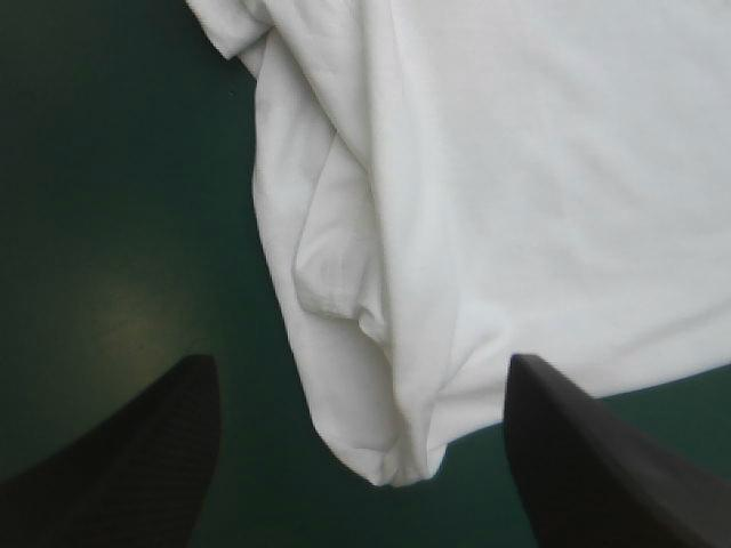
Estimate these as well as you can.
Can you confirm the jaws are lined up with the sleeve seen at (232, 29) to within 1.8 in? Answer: No
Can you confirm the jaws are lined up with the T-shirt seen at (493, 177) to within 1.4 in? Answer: No
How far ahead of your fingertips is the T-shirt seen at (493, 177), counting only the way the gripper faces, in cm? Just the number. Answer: 15.7
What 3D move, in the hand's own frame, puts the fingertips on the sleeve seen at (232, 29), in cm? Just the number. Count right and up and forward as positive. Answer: -5.8, 7.3, 17.4
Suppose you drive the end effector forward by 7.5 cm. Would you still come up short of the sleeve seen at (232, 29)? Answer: Yes
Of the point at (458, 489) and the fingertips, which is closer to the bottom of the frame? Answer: The point at (458, 489)
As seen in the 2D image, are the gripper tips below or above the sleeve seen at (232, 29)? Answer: Below
